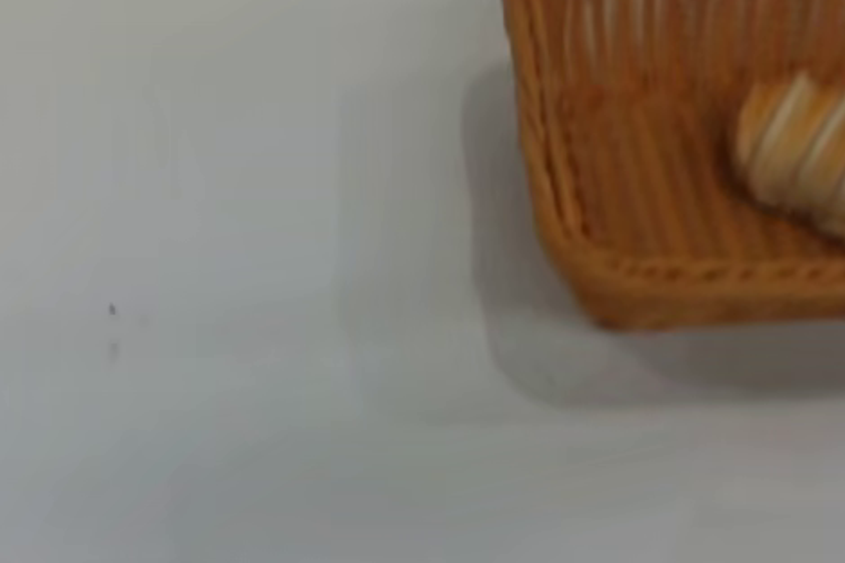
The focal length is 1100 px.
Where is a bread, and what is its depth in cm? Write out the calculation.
Location: (826, 142)
Opposite edges: (812, 223), (843, 85)
Span in pixels = √((843 − 812)² + (223 − 85)²) = 141 px
True span ≈ 6.1 cm
Depth = focal length × true span / span in pixels = 1100 × 6.1 / 141 = 47.6 cm
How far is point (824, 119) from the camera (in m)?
0.48
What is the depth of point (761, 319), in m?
0.48
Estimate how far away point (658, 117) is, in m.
0.54
